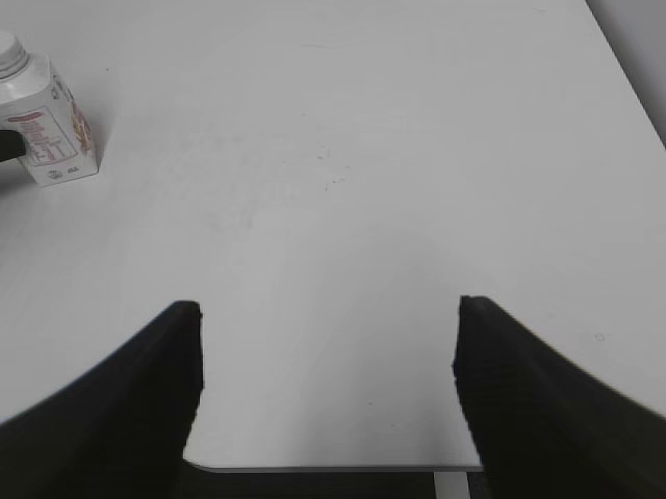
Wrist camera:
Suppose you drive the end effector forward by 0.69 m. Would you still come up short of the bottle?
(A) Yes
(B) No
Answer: B
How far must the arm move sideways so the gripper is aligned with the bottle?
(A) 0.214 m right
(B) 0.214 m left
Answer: B
